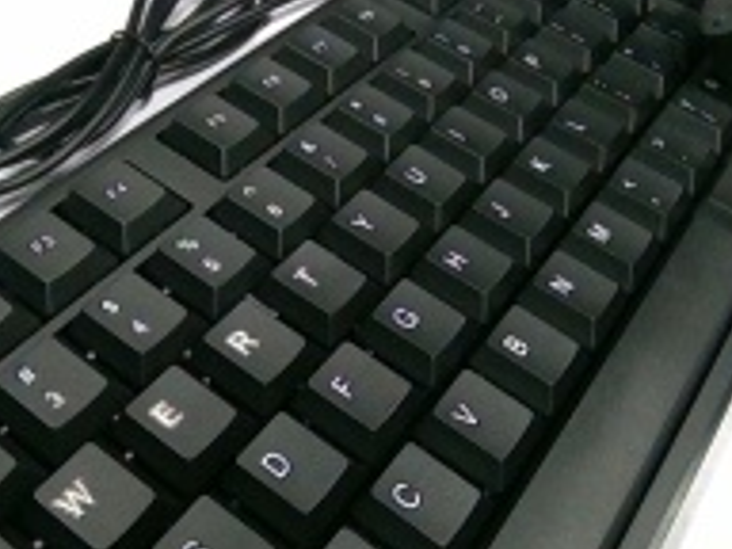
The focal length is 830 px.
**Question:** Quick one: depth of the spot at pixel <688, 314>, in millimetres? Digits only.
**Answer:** 168

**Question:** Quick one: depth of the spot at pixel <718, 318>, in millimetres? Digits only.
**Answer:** 170

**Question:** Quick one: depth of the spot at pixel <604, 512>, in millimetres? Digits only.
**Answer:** 136

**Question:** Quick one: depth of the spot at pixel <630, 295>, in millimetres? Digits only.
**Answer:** 173

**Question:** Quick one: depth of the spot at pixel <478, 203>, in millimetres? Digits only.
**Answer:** 176

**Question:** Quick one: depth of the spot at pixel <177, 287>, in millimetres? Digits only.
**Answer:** 150

